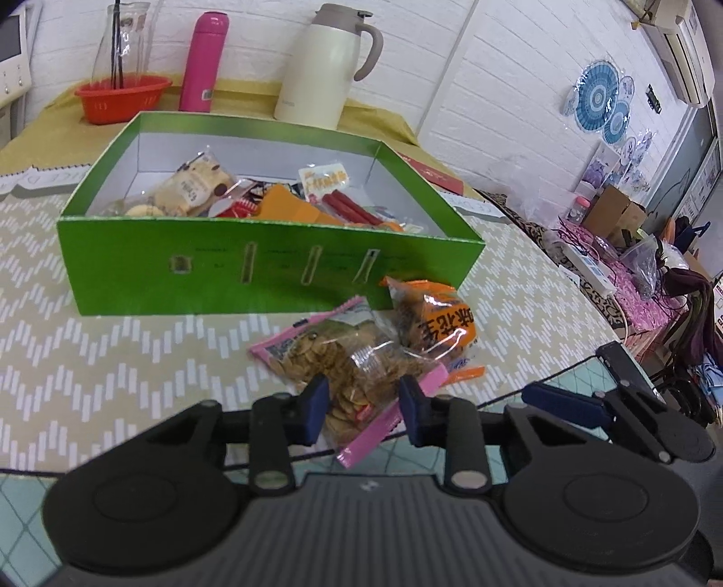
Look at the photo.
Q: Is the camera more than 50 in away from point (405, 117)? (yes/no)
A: No.
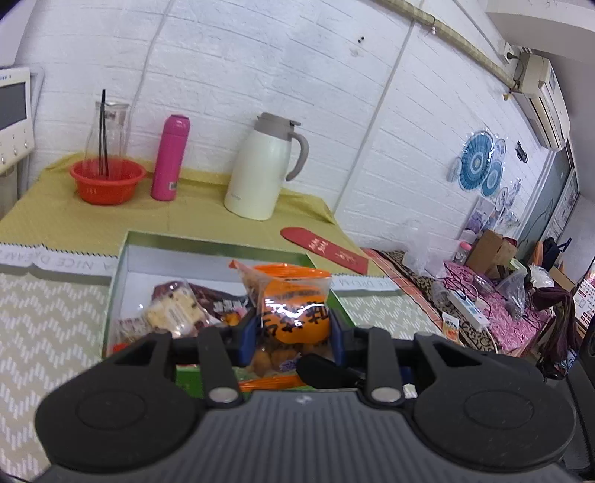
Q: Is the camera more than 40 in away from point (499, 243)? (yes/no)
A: Yes.
